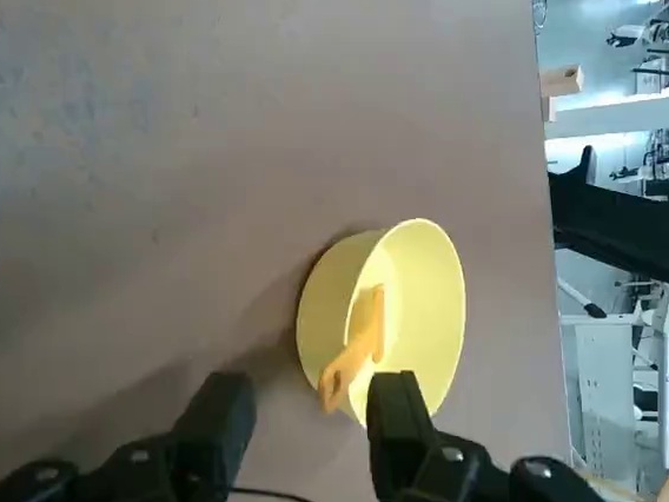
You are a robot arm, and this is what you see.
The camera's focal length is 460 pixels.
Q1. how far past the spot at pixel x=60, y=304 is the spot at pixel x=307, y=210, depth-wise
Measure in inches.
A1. About 3 inches

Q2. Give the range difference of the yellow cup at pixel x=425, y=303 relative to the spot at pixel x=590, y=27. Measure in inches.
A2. About -113 inches

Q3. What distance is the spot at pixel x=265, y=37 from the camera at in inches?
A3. About 9 inches

